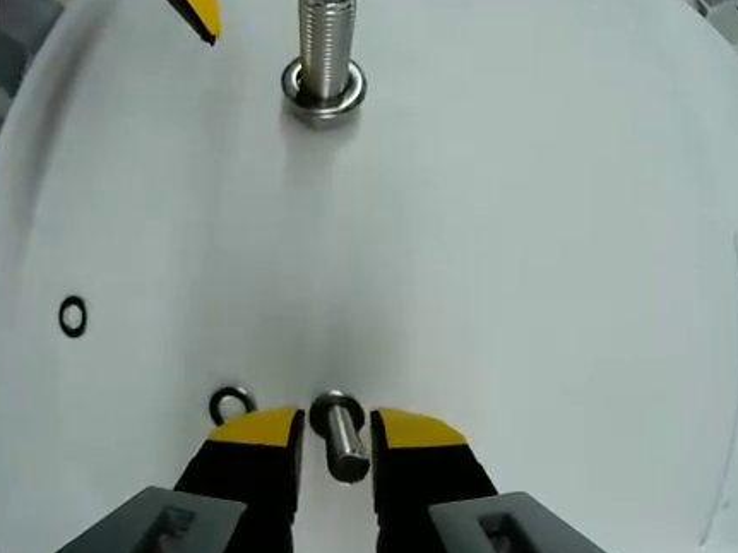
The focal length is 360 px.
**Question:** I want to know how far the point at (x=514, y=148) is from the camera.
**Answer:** ~16.6 cm

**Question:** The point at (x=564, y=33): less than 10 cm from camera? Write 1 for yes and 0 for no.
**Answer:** 0

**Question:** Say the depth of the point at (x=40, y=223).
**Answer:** ~12.6 cm

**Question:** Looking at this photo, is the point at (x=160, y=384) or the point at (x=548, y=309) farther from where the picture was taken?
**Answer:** the point at (x=548, y=309)

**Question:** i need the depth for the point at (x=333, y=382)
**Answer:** ~13.6 cm

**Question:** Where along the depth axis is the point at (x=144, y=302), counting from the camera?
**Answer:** ~13.0 cm

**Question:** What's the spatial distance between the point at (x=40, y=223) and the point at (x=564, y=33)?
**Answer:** ~35.5 cm

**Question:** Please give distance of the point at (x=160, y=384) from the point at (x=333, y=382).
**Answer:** ~7.1 cm

